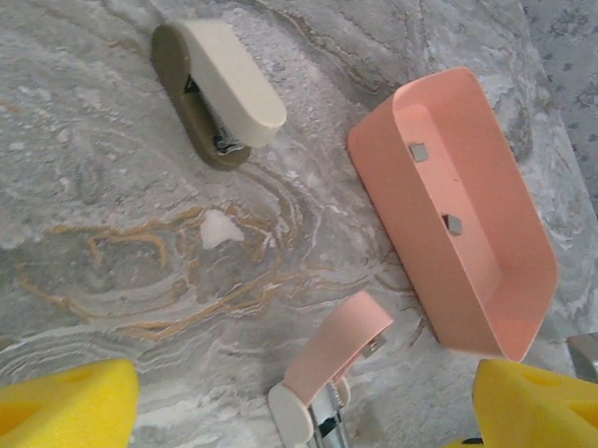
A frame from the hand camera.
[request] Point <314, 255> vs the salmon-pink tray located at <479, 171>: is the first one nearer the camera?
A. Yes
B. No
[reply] A
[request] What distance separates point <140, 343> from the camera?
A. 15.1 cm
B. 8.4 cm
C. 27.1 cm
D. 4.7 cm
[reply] A
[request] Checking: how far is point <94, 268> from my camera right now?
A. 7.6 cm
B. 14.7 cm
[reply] B
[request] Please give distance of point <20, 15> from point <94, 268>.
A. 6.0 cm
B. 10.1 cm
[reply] B
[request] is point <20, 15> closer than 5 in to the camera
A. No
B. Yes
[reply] A
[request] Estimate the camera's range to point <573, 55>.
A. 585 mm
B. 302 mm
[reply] A
